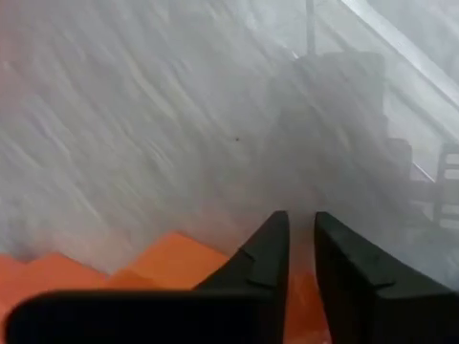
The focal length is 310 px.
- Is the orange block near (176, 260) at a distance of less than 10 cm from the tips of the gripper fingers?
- Yes
